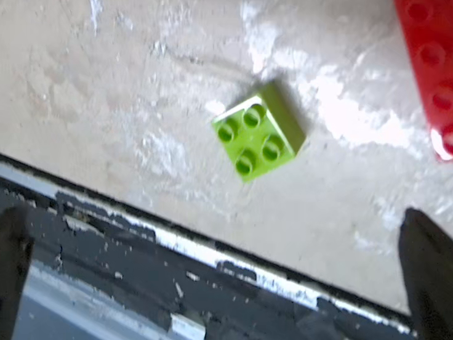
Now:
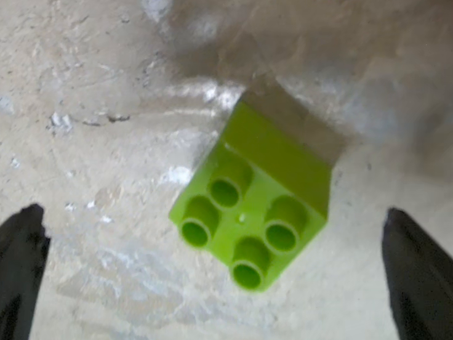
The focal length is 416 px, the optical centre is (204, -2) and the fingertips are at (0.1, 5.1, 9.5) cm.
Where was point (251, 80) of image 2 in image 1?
[281, 73]
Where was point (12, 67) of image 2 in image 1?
[144, 4]
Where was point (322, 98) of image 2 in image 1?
[315, 100]
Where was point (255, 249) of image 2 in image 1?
[252, 156]
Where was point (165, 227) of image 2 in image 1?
[194, 134]
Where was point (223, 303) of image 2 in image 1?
[207, 193]
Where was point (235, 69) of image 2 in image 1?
[275, 64]
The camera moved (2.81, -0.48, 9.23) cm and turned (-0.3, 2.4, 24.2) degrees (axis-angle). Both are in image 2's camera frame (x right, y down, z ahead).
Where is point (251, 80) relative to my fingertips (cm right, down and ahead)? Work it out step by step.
Match in image 1: (281, 73)
Lens distortion: small
Corrected for the turn = (281, 73) rotated by (0.3, -2.4, -24.2) degrees = (287, 36)
Parallax in y = 36 - 80 = -44 px
Pixels from centre = 36 - (-2) = 38 px
Depth = (focal length · move down - pixels from centre · move ahead) / parallax = (416 · (-0.48) - 38 · 9.23) / (-44) = (-199.68 - 350.74) / (-44) = -550.42 / (-44) = 12.5 cm
Right of the camera ≈ 1.4 cm
Down from the camera ≈ 2.3 cm
Offset = (right, down, depth) - fingertips = (1.4, 2.3, 12.5) - (0.1, 5.1, 9.5) = (1.3, -2.8, 3.0) cm
Between the fingers? no
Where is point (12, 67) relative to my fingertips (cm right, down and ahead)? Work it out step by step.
Match in image 1: (144, 4)
Lens distortion: small
Corrected for the turn = (144, 4) rotated by (0.3, -2.4, -24.2) degrees = (134, 30)
Parallax in x = 134 - 12 = 122 px
Pixels from centre = 134 - 204 = -70 px
Depth = (focal length · move right - pixels from centre · move ahead) / parallax = (416 · 2.81 - (-70) · 9.23) / 122 = (1168.96 - (-646.1)) / 122 = 1815.06 / 122 = 14.9 cm
Right of the camera ≈ -6.9 cm
Down from the camera ≈ 2.3 cm
Offset = (right, down, depth) - fingertips = (-6.9, 2.3, 14.9) - (0.1, 5.1, 9.5) = (-7.0, -2.8, 5.4) cm
Between the fingers? no
